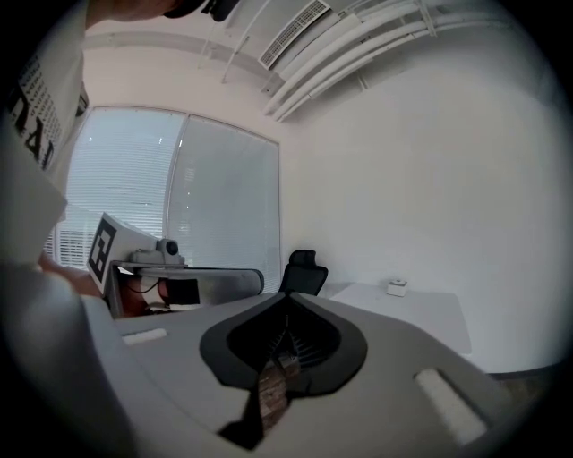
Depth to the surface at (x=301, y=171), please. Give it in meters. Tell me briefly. Maybe 1.85 metres.
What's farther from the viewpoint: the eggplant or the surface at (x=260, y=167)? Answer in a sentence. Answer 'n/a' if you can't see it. n/a
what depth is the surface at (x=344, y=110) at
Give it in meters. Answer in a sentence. That's 1.24 metres.
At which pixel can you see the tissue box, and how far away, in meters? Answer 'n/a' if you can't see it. (x=396, y=287), 0.78 metres
